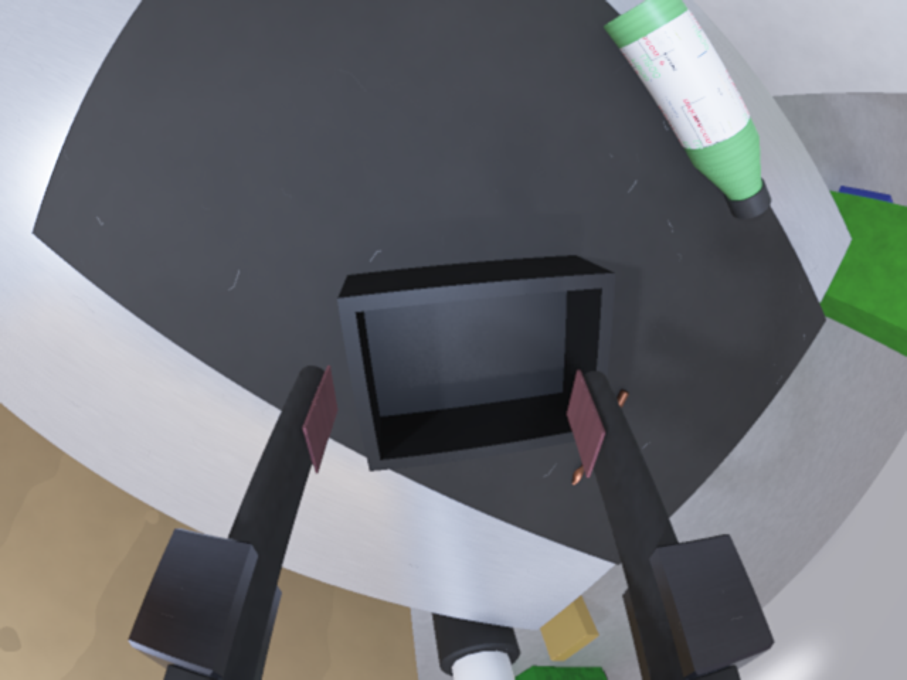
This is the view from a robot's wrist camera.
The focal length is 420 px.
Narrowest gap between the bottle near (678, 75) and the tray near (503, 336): 91 millimetres
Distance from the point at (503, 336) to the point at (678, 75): 175 millimetres
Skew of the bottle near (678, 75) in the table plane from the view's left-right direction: 49 degrees
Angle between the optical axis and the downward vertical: 23 degrees
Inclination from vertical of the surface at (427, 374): 90 degrees
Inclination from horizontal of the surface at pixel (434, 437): 90 degrees
